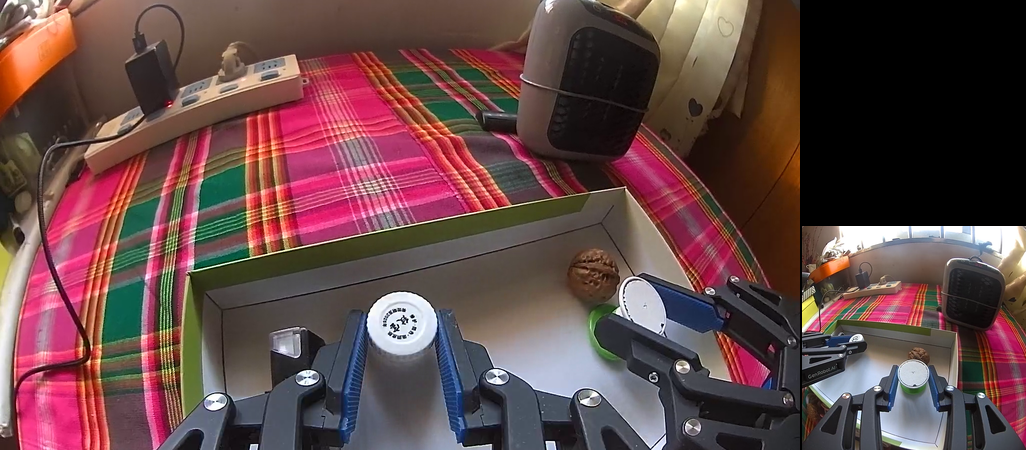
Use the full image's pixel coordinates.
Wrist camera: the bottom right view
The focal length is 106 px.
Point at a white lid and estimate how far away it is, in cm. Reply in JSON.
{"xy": [913, 376], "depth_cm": 10.5}
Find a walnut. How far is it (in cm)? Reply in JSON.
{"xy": [919, 353], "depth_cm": 13.3}
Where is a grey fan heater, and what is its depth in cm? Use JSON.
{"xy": [973, 293], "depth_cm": 14.0}
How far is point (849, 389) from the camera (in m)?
0.125
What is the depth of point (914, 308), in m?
0.256
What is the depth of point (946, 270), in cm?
14.5
